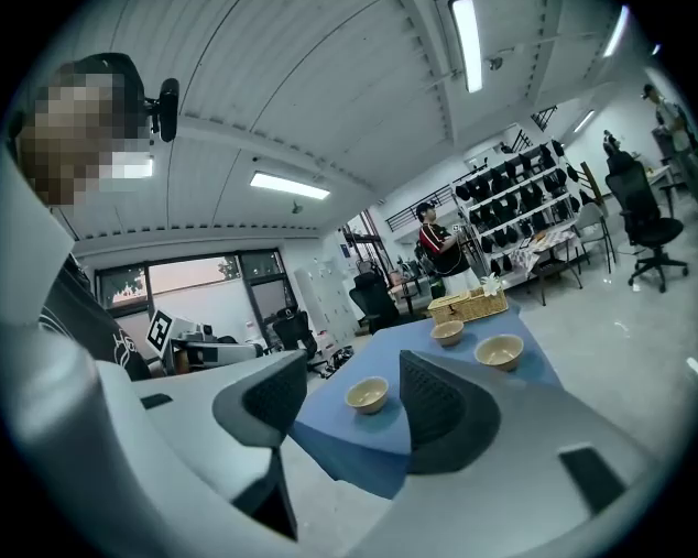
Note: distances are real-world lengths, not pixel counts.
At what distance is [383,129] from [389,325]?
272.7cm

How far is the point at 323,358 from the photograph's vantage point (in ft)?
9.571

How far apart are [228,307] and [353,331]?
2663 mm

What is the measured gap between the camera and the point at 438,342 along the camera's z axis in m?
0.536

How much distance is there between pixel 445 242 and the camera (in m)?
1.647

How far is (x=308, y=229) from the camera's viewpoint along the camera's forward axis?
434.8 cm

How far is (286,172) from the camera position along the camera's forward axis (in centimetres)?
209.4

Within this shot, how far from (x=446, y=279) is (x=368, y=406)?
1.941 metres

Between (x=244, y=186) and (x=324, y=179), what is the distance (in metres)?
1.308

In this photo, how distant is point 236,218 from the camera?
2.582 meters

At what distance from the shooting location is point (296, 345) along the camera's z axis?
231.0 cm

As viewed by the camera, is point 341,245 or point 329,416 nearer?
point 329,416

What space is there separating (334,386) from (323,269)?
3.241 meters

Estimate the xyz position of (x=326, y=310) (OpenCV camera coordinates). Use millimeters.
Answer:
(-464, 658, 3368)

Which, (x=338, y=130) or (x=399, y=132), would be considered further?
(x=399, y=132)

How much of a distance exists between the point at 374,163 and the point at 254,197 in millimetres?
2167

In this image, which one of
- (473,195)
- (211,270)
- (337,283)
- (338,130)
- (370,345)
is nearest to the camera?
(370,345)

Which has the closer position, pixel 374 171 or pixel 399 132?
pixel 399 132

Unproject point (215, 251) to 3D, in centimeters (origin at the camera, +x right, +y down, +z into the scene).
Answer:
(-262.0, -52.0, 271.5)

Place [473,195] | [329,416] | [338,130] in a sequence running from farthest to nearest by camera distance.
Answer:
[473,195] → [338,130] → [329,416]

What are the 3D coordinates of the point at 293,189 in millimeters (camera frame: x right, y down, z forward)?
(-758, -1206, 2020)

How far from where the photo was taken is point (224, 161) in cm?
141.7

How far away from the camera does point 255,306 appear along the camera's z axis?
3054mm
